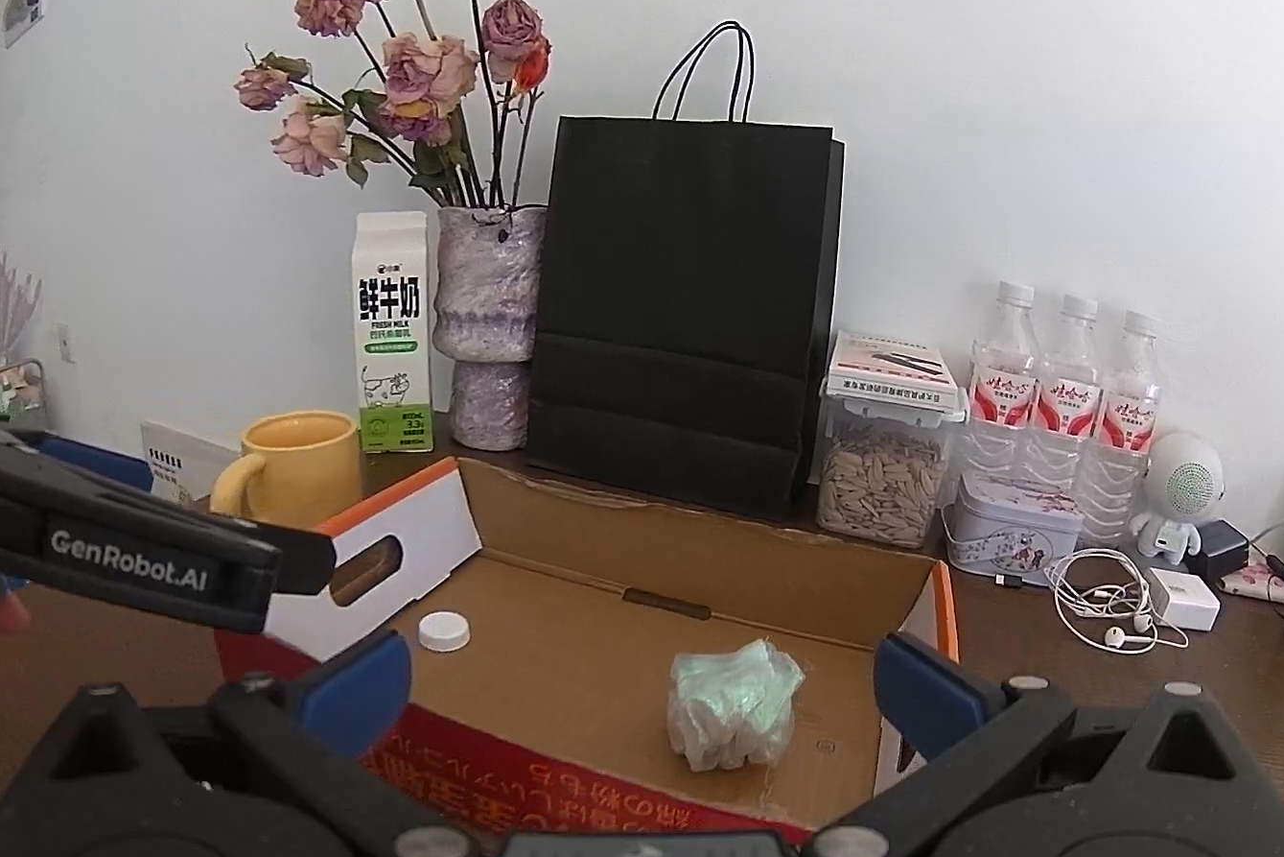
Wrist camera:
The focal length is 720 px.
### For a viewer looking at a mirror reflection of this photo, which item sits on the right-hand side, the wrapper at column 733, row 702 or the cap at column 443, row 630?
the cap

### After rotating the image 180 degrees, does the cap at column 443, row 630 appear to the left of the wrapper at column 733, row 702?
no

